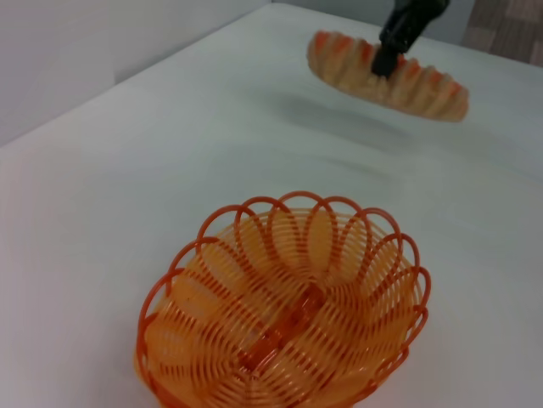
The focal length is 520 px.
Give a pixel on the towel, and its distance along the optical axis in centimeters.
Not in view
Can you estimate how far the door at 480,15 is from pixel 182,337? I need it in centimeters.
Door not visible
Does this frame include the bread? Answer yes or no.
Yes
